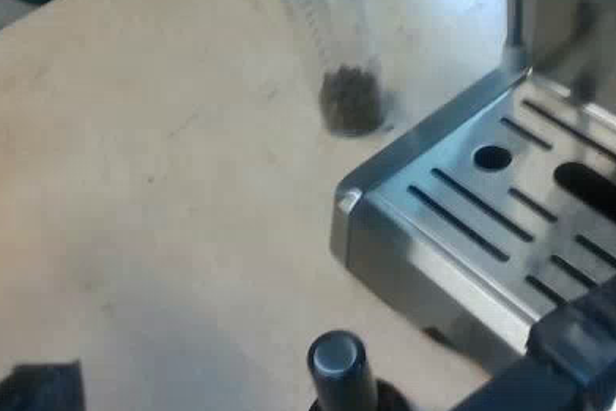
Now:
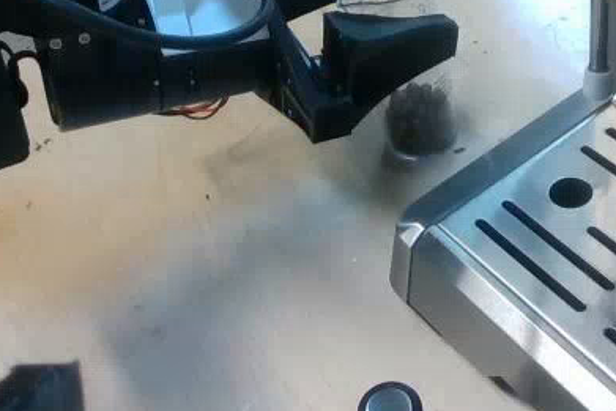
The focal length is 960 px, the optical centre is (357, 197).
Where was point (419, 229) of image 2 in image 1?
[356, 197]
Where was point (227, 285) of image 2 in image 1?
[174, 261]
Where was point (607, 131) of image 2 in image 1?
[524, 102]
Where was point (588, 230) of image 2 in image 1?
[508, 191]
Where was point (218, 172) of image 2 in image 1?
[159, 157]
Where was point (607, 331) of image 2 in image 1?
[527, 278]
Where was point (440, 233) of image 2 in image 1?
[375, 200]
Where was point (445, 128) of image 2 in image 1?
[375, 108]
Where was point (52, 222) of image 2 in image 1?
out of view
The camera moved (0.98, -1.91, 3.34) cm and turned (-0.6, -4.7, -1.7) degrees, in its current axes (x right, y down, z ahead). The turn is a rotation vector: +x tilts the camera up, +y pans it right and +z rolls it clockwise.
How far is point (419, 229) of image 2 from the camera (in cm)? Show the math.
In image 1: (356, 197)
Lens distortion: small
Corrected for the turn = (356, 197) rotated by (0.6, 4.7, 1.7) degrees = (435, 188)
Shift in y = 188 - 229 = -41 px
Pixels from centre = 188 - 197 = -9 px
Depth = (focal length * move down - pixels from centre * move ahead) / shift = (960 * (-1.91) - (-9) * 3.34) / (-41) = (-1833.6 - (-30.06)) / (-41) = -1803.54 / (-41) = 44.0 cm
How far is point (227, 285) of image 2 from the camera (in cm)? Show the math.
In image 1: (174, 261)
Lens distortion: small
Corrected for the turn = (174, 261) rotated by (0.6, 4.7, 1.7) degrees = (253, 246)
Shift in y = 246 - 285 = -39 px
Pixels from centre = 246 - 197 = 49 px
Depth = (focal length * move down - pixels from centre * move ahead) / shift = (960 * (-1.91) - 49 * 3.34) / (-39) = (-1833.6 - 163.66) / (-39) = -1997.26 / (-39) = 51.2 cm
